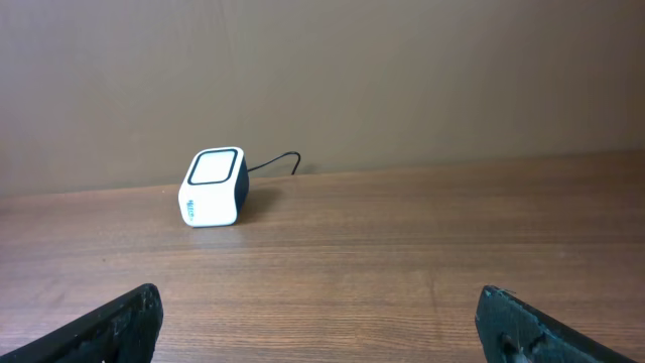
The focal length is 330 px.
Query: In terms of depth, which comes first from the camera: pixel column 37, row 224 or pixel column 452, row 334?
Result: Pixel column 452, row 334 is nearer the lens.
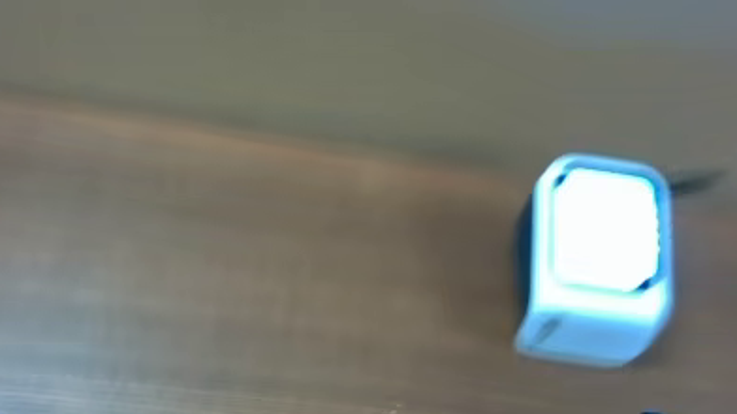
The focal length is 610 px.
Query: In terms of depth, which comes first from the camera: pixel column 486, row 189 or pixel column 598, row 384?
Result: Pixel column 598, row 384 is nearer the lens.
